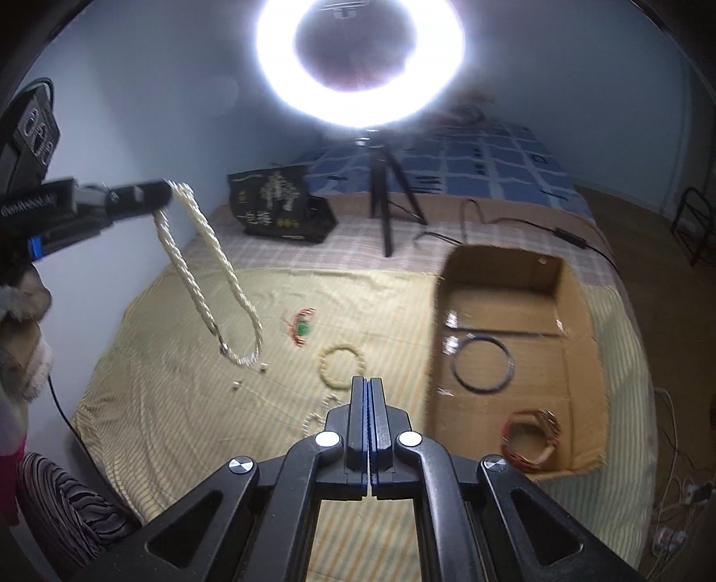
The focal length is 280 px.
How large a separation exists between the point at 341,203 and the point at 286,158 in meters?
0.562

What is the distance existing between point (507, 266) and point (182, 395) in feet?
1.592

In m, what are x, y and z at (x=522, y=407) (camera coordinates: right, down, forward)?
(0.168, 0.099, 0.237)

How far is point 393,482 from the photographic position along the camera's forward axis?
0.065m

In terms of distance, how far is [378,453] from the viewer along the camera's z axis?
0.243 feet

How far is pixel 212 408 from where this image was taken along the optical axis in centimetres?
30.8

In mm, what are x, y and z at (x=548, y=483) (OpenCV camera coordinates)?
(184, 168, 181)

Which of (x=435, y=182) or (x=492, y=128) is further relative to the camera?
(x=492, y=128)

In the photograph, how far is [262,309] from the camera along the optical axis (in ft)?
1.334

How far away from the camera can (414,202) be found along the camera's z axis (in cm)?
45.5

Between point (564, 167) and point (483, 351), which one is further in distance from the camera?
point (564, 167)

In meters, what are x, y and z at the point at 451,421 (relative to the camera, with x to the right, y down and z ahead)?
(0.090, 0.109, 0.247)

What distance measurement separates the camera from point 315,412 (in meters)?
0.285

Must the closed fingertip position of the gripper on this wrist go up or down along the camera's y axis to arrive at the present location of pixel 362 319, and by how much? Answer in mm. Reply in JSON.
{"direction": "up", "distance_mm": 26}

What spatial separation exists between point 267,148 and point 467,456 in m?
1.038

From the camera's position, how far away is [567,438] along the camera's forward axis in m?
0.199

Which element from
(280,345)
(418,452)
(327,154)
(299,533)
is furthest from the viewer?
(327,154)

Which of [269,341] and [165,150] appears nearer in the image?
[269,341]

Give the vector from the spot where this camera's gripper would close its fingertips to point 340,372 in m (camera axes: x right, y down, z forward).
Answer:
(-0.024, 0.034, 0.184)

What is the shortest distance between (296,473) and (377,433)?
1.20 inches

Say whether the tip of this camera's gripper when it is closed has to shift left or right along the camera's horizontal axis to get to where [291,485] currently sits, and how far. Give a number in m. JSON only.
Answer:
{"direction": "left", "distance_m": 0.018}

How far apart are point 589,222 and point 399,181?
1.430ft

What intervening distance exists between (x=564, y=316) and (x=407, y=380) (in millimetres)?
215

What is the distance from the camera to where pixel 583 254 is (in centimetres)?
36.0

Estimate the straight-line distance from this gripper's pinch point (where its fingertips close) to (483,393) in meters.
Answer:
0.187

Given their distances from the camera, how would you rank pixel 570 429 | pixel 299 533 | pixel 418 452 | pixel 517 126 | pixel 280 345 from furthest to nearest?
pixel 517 126 → pixel 280 345 → pixel 570 429 → pixel 418 452 → pixel 299 533

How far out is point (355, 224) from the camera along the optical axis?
516 millimetres
